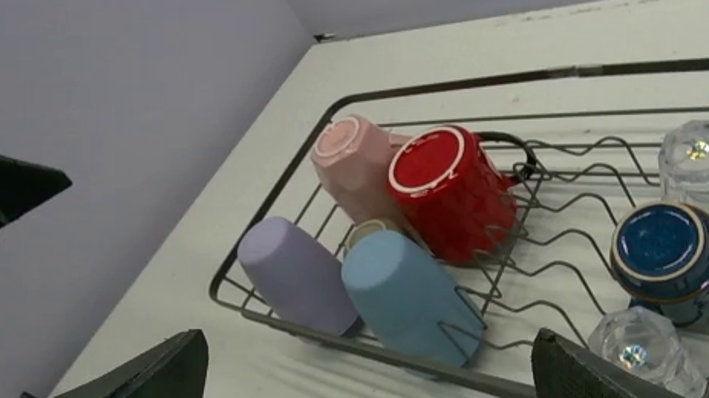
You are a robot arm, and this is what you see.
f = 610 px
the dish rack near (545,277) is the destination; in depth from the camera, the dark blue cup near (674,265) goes farther
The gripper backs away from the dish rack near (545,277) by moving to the left.
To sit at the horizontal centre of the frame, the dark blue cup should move left.
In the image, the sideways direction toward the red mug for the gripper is right.
